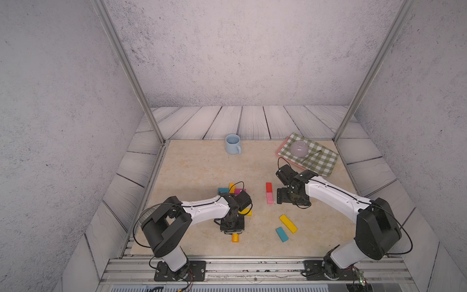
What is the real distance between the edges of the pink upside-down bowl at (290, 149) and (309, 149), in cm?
11.3
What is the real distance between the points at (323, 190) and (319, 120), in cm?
73.1
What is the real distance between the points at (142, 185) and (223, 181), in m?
0.46
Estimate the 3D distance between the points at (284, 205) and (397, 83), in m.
0.74
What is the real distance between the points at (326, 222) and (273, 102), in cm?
68.9
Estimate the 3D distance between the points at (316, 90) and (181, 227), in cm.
95.4
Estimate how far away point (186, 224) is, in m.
0.45
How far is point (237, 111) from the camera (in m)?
1.11
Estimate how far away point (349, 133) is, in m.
1.14
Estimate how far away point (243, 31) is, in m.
0.80
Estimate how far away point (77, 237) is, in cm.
61.8
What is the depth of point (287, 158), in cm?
111.5
